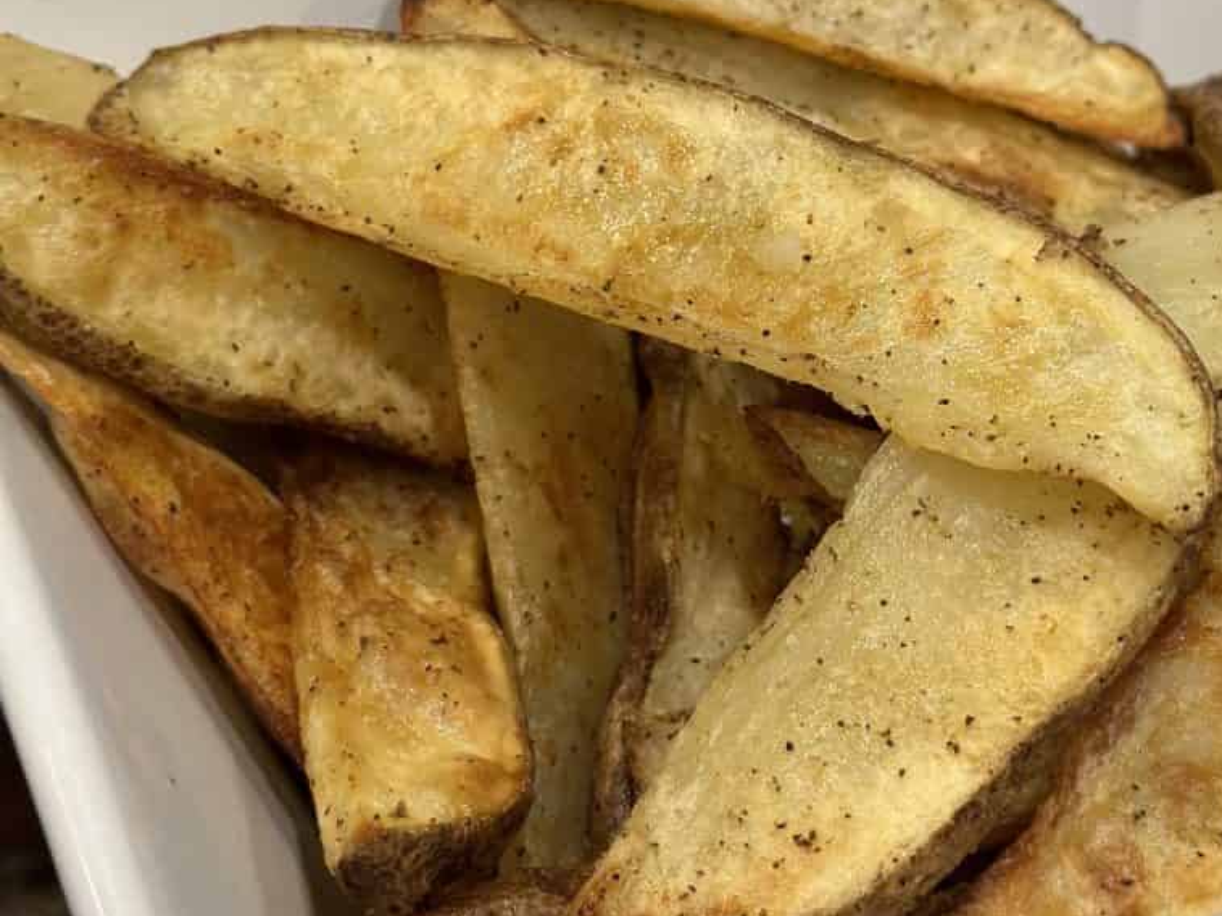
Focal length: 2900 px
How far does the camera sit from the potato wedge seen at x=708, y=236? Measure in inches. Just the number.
9.5

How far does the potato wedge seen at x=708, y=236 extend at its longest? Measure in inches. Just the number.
3.6

